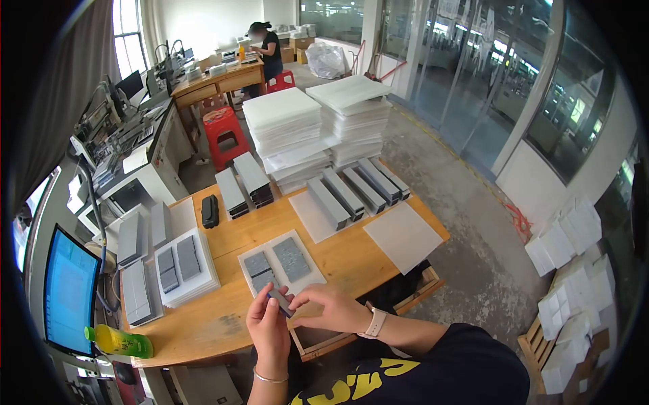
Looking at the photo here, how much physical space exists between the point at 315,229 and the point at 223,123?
1.615 metres

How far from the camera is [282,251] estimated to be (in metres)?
0.468

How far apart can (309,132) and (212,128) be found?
1.439 m

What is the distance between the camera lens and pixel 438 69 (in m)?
1.945

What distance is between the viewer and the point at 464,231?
1415 mm

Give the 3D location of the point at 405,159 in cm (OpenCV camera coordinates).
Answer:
(70.8, -49.6, 190.1)

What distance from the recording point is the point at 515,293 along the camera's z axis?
1028mm

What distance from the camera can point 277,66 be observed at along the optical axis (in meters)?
2.246

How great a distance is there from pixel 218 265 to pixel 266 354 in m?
0.278

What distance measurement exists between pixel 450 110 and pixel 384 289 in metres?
2.197

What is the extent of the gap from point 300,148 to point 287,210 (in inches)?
6.61

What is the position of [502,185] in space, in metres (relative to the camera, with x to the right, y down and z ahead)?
(1.835, -0.273, 1.673)

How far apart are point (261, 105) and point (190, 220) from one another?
388 mm

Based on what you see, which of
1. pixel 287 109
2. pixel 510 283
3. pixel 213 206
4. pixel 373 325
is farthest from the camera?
pixel 510 283

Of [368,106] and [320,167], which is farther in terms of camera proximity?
[320,167]

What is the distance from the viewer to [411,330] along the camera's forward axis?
0.968 ft

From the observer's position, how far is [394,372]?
20.9cm

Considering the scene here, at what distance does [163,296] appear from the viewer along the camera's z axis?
32.8cm

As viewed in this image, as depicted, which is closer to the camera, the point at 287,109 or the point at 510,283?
the point at 287,109

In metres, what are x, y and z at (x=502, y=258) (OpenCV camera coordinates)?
(1.406, 0.404, 1.251)

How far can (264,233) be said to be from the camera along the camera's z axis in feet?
1.642

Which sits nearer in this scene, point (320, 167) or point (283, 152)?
point (283, 152)

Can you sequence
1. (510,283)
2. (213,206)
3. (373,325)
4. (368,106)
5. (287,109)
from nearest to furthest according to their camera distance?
1. (373,325)
2. (287,109)
3. (368,106)
4. (213,206)
5. (510,283)
